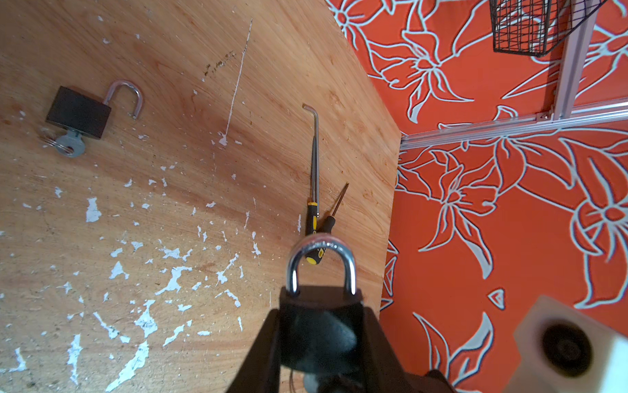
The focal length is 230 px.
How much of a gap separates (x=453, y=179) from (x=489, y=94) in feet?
0.758

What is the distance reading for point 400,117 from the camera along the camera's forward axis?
740mm

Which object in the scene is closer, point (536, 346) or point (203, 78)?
point (536, 346)

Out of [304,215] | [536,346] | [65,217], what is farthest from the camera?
[304,215]

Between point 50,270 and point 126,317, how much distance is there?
69mm

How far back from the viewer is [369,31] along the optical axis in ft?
1.703

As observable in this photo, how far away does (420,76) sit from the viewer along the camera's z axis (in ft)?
1.944

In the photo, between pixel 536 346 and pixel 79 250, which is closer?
pixel 536 346

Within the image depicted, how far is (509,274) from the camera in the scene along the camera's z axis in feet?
1.794

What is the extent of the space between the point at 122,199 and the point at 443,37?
0.630 m

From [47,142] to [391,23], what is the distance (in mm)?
582

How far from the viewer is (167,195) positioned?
0.246m

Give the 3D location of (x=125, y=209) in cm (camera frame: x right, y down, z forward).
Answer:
(-17.6, 1.1, 22.0)

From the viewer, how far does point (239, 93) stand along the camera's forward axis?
31.0 cm

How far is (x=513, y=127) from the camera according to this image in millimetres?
631

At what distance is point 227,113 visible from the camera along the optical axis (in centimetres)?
29.7

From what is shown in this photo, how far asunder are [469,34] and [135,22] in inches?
23.03

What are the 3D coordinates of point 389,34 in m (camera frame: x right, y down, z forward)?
(0.173, -0.347, 0.512)

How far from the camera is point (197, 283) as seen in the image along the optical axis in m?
0.269

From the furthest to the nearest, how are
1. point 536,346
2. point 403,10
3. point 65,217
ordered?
point 403,10 → point 65,217 → point 536,346

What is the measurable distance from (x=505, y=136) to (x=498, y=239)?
0.285m

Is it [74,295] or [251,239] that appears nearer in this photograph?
[74,295]

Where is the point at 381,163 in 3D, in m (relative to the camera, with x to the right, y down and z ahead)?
(0.192, -0.088, 0.647)
